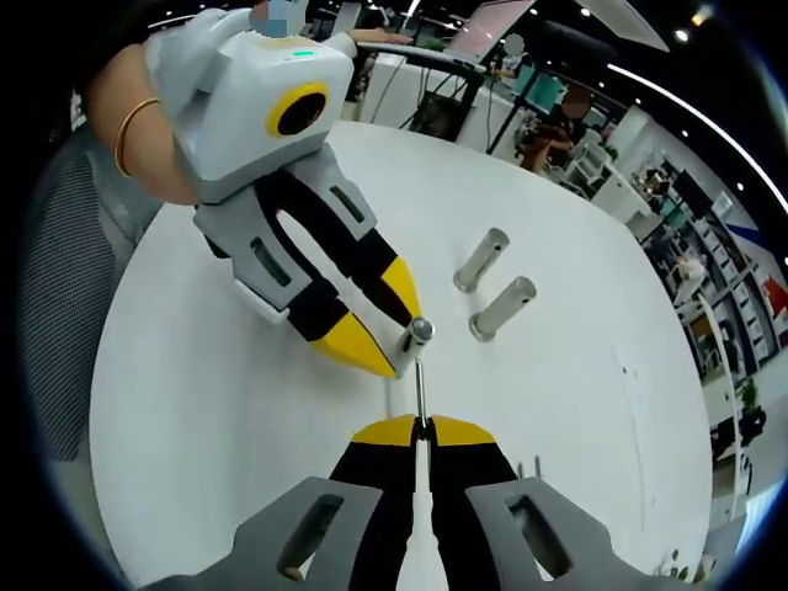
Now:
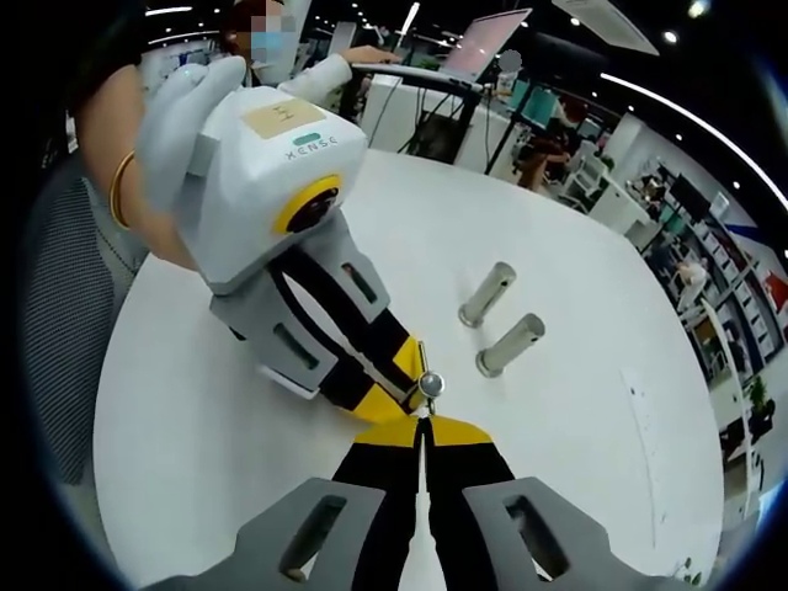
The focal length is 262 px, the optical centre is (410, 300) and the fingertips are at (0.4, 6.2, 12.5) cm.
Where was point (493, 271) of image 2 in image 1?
[487, 236]
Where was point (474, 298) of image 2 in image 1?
[468, 264]
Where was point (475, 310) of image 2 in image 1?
[470, 276]
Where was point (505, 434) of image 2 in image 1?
[496, 397]
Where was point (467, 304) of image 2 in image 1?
[461, 270]
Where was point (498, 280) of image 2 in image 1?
[491, 244]
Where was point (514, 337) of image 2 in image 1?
[506, 299]
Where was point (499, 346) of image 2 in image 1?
[491, 309]
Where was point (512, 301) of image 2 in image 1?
[505, 267]
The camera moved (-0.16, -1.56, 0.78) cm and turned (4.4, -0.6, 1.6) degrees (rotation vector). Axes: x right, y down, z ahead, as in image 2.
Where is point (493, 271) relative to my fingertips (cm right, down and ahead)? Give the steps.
Match in image 1: (487, 236)
Lens distortion: too large to triangulate
Depth by eye: about 19.6 cm
Right of the camera: about 6.4 cm
Down from the camera: about -2.3 cm
From the fingertips = (right, down, depth) - fingertips = (6.4, -2.3, 19.6) - (0.4, 6.2, 12.5) = (6.0, -8.5, 7.1) cm
Would closing now pinch that exact spot? no
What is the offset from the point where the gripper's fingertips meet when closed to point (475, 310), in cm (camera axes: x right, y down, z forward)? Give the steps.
Match in image 1: (470, 276)
Lens distortion: too large to triangulate
Depth by eye: about 22.0 cm
Right of the camera: about 5.6 cm
Down from the camera: about 0.9 cm
From the fingertips = (right, down, depth) - fingertips = (5.6, 0.9, 22.0) - (0.4, 6.2, 12.5) = (5.2, -5.3, 9.5) cm
Would closing now pinch that exact spot? no
